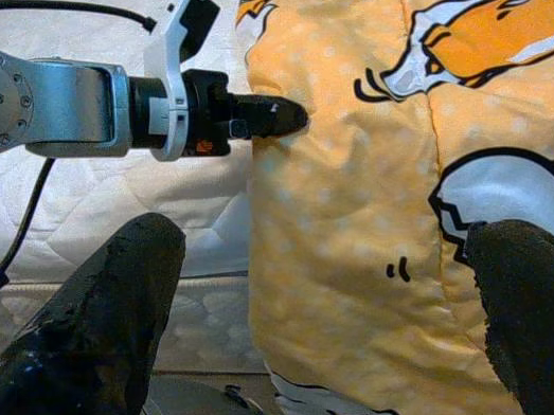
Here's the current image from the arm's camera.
The distance between the camera and point [550, 361] comes out to 0.071 m.
Point [488, 11] appears at a camera distance of 0.382 m.
The z-distance from the camera to point [435, 330] is 0.350 m.
Relative to the camera, point [268, 229] sits at a depth of 0.347 m.
